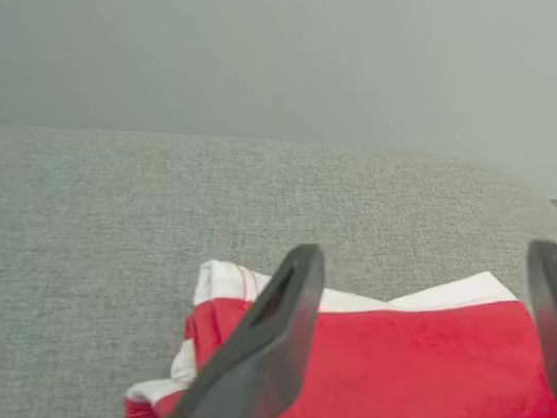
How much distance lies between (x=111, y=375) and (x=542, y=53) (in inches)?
22.91

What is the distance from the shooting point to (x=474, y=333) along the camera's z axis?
0.669 ft

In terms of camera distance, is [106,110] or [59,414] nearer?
[59,414]

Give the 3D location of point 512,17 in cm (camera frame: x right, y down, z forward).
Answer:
(25.9, -21.7, 53.8)

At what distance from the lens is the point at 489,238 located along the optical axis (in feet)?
0.944

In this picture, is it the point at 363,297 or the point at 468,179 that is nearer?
the point at 363,297

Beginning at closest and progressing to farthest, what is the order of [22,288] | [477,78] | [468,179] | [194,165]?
1. [22,288]
2. [194,165]
3. [468,179]
4. [477,78]

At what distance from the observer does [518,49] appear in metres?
0.568

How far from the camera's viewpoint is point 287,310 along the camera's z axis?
92 millimetres

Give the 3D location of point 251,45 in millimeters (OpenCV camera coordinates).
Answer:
(-26, -170, 559)

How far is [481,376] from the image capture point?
0.189 metres

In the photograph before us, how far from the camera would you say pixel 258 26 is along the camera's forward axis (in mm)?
545

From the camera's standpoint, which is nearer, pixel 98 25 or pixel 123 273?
pixel 123 273

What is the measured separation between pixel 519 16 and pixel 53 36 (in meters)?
0.479

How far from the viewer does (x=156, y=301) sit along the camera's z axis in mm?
229

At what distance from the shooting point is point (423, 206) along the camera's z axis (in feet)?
0.979

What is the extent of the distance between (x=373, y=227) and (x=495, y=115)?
0.456 m

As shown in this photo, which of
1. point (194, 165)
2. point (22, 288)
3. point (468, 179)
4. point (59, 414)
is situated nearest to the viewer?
point (59, 414)

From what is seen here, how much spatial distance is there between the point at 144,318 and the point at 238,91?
41.4 centimetres

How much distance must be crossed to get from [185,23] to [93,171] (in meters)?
0.306

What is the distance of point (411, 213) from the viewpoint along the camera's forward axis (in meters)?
0.292

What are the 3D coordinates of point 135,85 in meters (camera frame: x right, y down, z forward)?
(-0.145, -0.130, 0.592)

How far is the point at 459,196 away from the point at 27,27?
44.1cm
